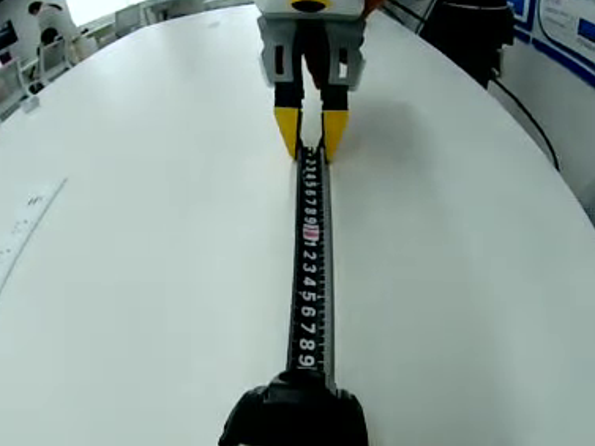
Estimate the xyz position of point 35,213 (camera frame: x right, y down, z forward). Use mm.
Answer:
(-290, -31, 292)

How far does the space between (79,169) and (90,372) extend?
27.5cm

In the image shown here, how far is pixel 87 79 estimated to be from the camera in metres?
0.719

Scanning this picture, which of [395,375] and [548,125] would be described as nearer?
[395,375]

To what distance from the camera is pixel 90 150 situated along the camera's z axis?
372 millimetres

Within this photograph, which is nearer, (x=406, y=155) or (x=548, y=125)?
(x=406, y=155)

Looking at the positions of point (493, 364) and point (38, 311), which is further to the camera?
point (38, 311)

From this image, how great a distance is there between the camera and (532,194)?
0.876 feet

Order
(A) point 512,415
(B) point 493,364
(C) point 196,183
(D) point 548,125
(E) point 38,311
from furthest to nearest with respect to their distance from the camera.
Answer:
(D) point 548,125, (C) point 196,183, (E) point 38,311, (B) point 493,364, (A) point 512,415

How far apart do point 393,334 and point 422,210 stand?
111mm

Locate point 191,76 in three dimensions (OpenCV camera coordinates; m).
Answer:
(-0.179, -0.266, 0.529)

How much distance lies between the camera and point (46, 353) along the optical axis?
0.171 m

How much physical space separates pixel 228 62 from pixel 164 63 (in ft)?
0.604

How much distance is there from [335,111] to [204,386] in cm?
22.9

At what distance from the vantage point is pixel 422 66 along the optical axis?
1.724 feet

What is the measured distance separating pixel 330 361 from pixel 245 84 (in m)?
0.420

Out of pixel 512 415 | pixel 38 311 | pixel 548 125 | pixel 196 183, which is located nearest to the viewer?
pixel 512 415

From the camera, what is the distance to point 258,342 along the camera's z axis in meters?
0.174

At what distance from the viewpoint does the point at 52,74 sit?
2.212 metres

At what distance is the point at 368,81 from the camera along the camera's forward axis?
0.454m

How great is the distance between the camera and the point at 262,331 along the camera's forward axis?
0.179 m

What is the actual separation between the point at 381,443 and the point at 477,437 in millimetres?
54

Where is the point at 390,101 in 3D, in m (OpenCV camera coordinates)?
(0.115, -0.160, 0.397)
